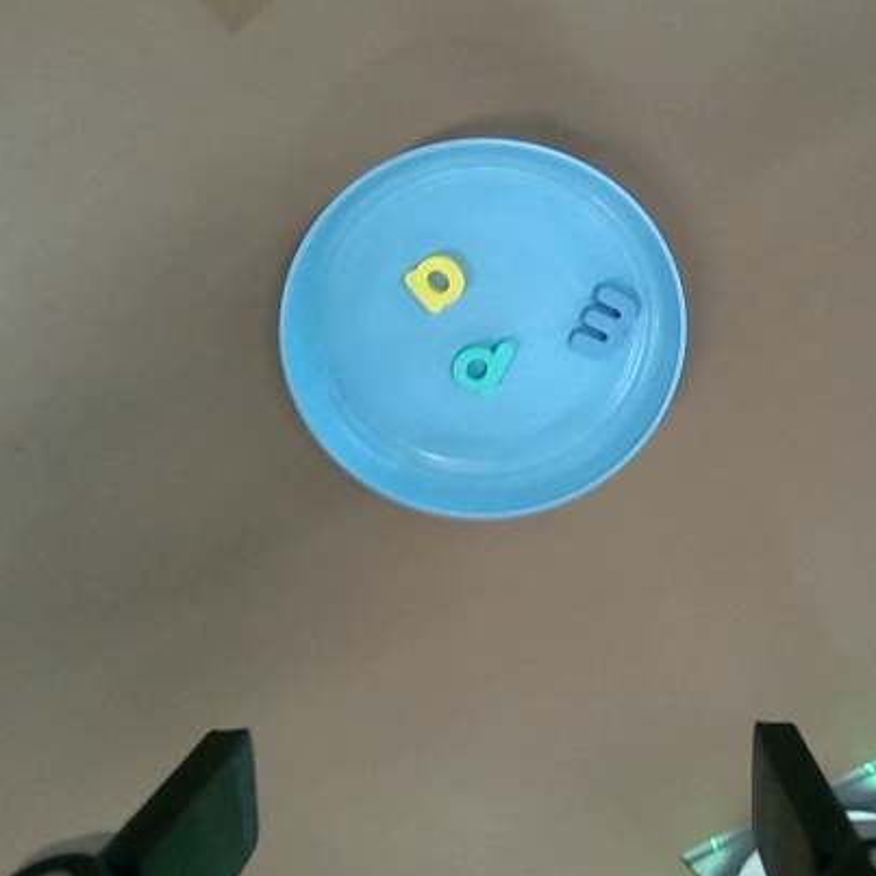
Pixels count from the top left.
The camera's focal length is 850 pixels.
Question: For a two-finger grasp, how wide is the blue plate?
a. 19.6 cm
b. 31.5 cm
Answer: a. 19.6 cm

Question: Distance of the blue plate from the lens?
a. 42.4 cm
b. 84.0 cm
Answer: a. 42.4 cm

